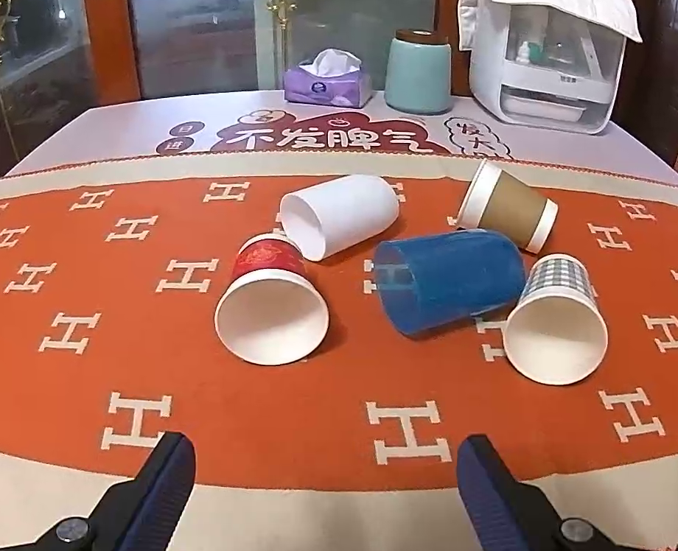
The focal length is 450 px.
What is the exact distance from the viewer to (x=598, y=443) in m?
0.258

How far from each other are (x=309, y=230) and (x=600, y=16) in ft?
2.089

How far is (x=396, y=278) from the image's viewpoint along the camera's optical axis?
1.078ft

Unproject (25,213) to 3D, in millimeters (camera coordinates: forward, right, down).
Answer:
(479, -400, -88)

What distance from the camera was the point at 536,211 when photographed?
0.390 metres

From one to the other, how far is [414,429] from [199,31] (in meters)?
0.851

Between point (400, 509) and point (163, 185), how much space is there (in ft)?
1.480

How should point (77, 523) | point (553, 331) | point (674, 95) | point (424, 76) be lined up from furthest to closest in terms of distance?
point (674, 95), point (424, 76), point (553, 331), point (77, 523)

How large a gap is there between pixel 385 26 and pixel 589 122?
0.437 metres

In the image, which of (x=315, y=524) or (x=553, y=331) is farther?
(x=553, y=331)

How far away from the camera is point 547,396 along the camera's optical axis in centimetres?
29.0

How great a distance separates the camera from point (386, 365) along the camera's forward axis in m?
0.313

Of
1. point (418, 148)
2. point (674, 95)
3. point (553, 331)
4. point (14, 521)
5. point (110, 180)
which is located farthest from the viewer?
point (674, 95)

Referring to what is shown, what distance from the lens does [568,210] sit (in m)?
0.498

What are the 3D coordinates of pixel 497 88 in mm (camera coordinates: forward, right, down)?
(694, 269, -321)

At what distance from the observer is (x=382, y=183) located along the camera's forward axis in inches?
16.25

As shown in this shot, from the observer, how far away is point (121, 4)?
0.708 metres

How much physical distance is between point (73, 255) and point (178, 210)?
125mm

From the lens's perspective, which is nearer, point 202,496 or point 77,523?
point 77,523

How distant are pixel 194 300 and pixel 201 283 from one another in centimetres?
2.2

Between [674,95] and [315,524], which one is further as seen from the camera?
[674,95]

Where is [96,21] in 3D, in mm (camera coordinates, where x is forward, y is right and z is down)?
(718, -479, -527)

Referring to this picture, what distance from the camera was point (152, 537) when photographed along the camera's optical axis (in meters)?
0.072
